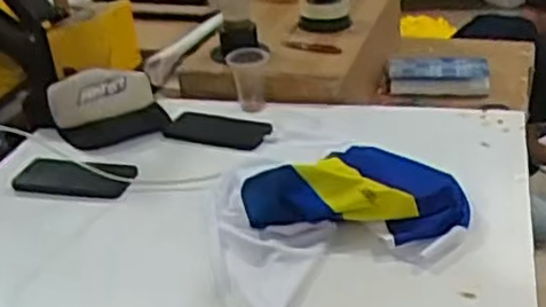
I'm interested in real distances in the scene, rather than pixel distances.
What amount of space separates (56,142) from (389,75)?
0.676 metres

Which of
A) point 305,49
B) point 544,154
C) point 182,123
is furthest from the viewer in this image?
point 544,154

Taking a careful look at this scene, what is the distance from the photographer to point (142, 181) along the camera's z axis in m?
1.118

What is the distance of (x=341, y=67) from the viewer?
4.551 ft

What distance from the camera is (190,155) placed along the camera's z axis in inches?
46.37

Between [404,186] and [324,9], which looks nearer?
[404,186]

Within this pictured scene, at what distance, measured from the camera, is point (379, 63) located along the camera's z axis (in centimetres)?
150.1

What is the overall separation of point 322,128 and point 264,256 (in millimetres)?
317

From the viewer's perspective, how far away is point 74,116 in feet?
4.302

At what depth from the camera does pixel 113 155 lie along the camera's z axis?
46.88 inches

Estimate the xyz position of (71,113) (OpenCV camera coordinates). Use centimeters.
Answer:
(-33.1, -6.4, 130.6)

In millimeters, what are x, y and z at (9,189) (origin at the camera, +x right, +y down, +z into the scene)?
(-372, 53, 1125)

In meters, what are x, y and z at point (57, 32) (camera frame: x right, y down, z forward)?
(-0.412, -0.231, 1.532)

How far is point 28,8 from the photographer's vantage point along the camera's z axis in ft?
5.081

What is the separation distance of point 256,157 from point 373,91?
1.701ft

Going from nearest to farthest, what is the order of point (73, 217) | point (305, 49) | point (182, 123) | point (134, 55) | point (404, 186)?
1. point (404, 186)
2. point (73, 217)
3. point (182, 123)
4. point (305, 49)
5. point (134, 55)

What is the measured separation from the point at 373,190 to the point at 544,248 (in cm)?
133.7

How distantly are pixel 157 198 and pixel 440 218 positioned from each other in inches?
16.15

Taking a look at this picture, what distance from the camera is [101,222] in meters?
1.112

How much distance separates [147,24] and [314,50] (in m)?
0.669

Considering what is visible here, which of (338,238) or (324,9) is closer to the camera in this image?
(338,238)

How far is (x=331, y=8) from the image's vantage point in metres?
1.508
